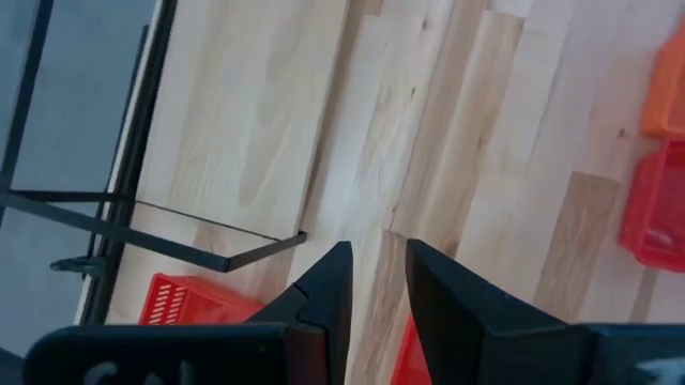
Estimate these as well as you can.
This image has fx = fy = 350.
The TCP must translate sideways to align with the orange basket at (x=665, y=111), by 284 mm to the right.
In the left-right direction, the red basket at (x=186, y=301) is displaced from the claw by 207 mm to the left.
To be level with the orange basket at (x=665, y=111), the gripper must still advance 230 mm.
In the gripper frame, the vertical correction needed to align with the orange basket at (x=665, y=111) is 20 mm up.
The red basket at (x=186, y=301) lies ahead of the gripper tips, along the gripper axis, by 258 mm.
In my own camera frame, to point at the red basket at (x=186, y=301) I have to go down.
